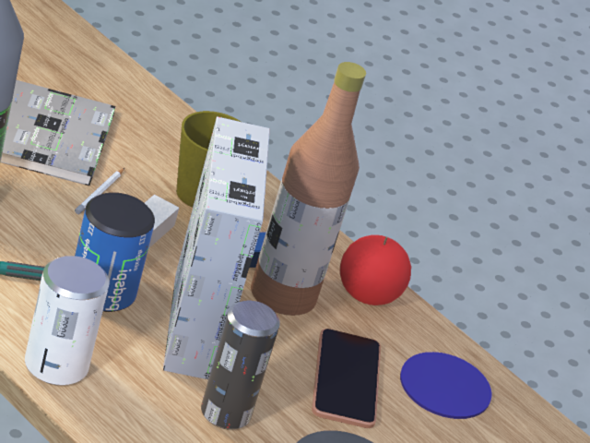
(1) Which of these two is further from the camera: the can at (240, 365), the pencil at (100, 190)?
Solution: The pencil.
(2) Which of these two is further from the camera: the box at (217, 245), the spot at (141, 126)?
Solution: The spot at (141, 126).
(3) Which of these two is further from the camera: the spot at (353, 148), the spot at (571, 265)?
Solution: The spot at (571, 265).
(4) Which of these two is further from the camera: the phone at (347, 378), the spot at (568, 137)?
Solution: The spot at (568, 137).
(5) Which of these two is further from the camera: the spot at (499, 265), the spot at (344, 144)?
Solution: The spot at (499, 265).
(6) Please report the distance between the lens and the spot at (216, 415). Measure in m.
Solution: About 2.02 m.
(7) what is distance between the pencil at (100, 190) and the spot at (141, 126)
Measure in m.
Solution: About 0.16 m.
